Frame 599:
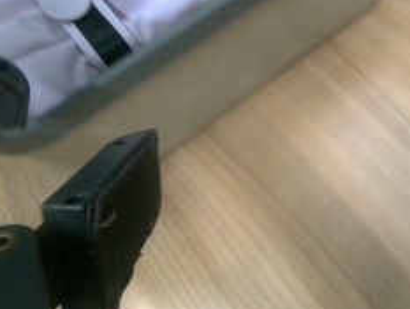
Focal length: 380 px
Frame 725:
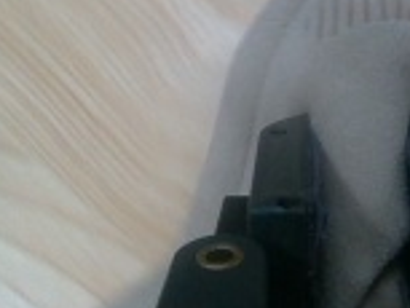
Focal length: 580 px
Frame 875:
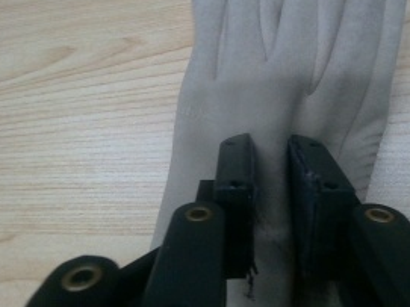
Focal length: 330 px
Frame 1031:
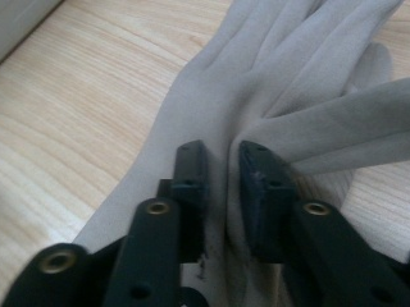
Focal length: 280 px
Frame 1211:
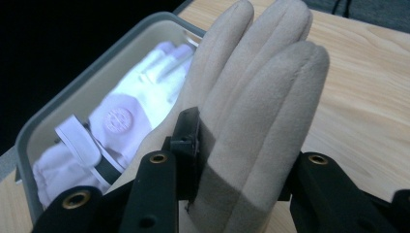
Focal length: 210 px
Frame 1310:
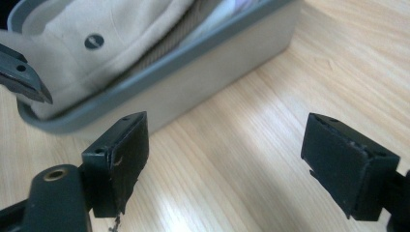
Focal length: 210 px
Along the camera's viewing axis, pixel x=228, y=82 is 0.23 m out.
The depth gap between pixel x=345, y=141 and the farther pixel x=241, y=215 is 0.11 m.
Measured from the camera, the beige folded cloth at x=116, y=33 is 0.19 m away.
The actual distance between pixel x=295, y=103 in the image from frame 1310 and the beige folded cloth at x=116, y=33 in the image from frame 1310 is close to 0.18 m.
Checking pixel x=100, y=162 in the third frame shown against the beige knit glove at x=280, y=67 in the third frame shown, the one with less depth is the beige knit glove at x=280, y=67 in the third frame shown.
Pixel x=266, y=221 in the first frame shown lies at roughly 0.21 m from the camera.
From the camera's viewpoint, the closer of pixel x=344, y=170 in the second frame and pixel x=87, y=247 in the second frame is pixel x=344, y=170 in the second frame.
